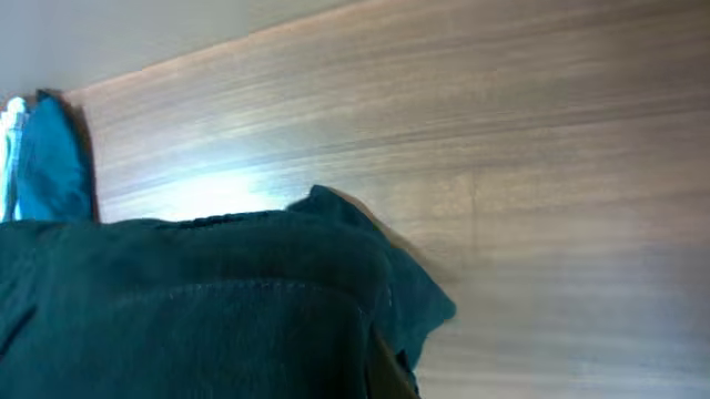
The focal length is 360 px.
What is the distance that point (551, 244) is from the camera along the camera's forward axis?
0.379 m

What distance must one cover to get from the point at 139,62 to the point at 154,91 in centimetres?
6.6

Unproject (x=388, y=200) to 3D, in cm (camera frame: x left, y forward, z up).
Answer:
(-4.6, 44.8, -0.2)

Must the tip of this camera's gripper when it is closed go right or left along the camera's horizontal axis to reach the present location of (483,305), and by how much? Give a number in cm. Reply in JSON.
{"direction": "right", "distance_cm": 14.3}

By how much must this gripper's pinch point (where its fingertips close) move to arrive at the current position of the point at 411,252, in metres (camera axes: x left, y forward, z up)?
(-0.070, 0.331, -0.029)

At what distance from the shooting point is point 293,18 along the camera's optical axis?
55.8cm

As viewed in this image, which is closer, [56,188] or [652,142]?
[652,142]

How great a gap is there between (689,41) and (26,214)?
0.930 metres

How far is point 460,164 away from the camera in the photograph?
428 millimetres

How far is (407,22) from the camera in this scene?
1.617ft

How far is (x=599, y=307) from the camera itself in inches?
13.92

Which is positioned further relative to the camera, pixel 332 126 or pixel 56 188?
pixel 56 188

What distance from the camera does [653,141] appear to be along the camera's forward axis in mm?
369

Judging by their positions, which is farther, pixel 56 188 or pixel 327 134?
pixel 56 188

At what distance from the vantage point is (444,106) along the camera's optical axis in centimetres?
45.0

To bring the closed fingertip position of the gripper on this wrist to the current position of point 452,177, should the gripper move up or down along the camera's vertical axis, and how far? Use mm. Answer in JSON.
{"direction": "up", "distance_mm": 59}

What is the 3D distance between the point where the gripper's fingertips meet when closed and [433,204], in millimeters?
349

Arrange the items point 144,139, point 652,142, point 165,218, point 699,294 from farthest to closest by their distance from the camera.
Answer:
point 144,139, point 165,218, point 652,142, point 699,294

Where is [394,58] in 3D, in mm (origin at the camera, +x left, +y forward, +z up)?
(-58, 488, 191)

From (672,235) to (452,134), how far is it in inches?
9.46

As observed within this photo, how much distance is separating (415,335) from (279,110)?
360mm

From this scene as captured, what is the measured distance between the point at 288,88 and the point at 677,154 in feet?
1.549

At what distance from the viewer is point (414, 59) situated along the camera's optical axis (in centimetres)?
47.8

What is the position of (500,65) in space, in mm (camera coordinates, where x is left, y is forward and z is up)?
(-183, 438, 162)

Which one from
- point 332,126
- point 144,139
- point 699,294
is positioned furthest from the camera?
point 144,139

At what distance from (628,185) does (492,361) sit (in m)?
0.231

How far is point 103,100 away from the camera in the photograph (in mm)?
672
